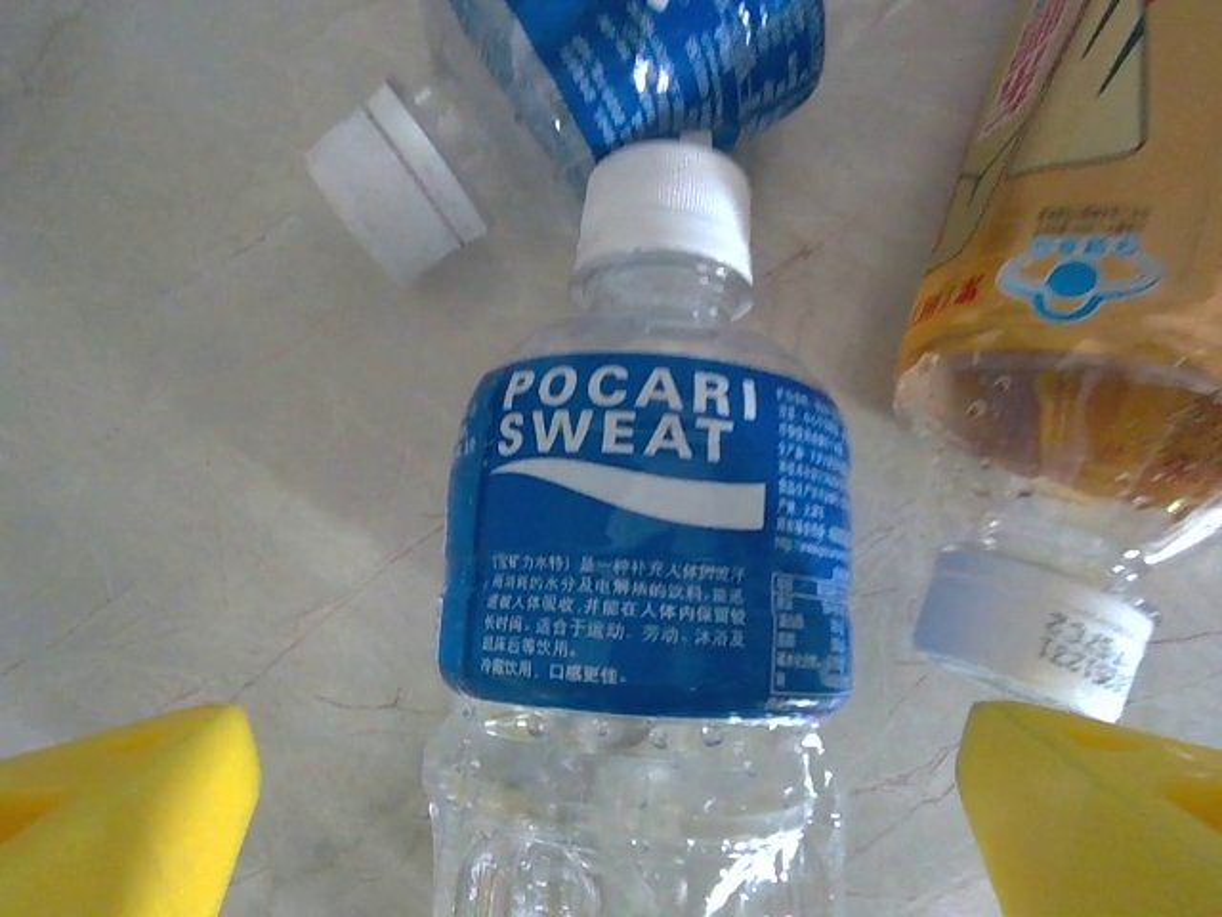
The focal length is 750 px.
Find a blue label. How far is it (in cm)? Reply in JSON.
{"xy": [646, 539], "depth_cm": 9.3}
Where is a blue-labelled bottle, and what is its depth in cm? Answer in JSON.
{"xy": [646, 654], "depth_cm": 9.0}
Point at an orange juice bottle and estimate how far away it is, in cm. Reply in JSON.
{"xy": [1062, 354], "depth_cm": 10.2}
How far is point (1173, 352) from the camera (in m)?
0.095
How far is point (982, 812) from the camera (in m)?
0.088
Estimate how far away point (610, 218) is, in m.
0.122
